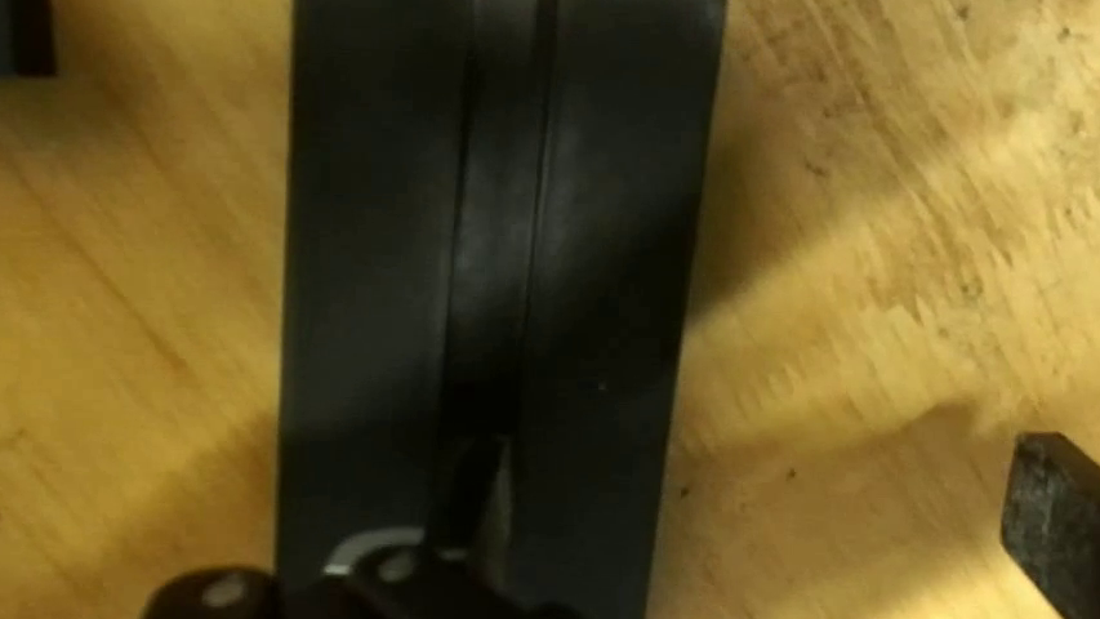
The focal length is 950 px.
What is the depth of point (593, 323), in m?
0.158
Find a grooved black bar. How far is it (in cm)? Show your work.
Pixel: (379, 65)
Endpoints: (287, 264), (449, 270)
Apparent size = sqrt((449 - 287)^2 + (270 - 264)^2) = 162 px
Actual size: about 2.6 cm
Depth = focal length * actual size / apparent size = 950 * 2.6 / 162 = 15.2 cm
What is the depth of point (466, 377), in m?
0.161
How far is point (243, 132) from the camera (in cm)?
15.4
